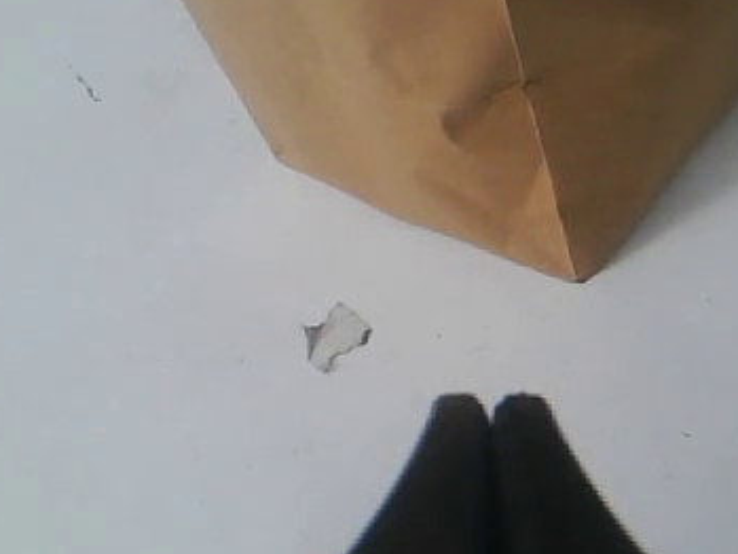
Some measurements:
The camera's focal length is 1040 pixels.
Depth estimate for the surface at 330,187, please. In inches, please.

roughly 14.8 in

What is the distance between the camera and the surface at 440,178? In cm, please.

roughly 30.4 cm

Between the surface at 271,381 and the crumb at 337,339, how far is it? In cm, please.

roughly 2.3 cm

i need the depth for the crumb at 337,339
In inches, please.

roughly 12.8 in

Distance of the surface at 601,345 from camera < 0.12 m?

no

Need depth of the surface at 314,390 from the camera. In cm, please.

roughly 31.6 cm

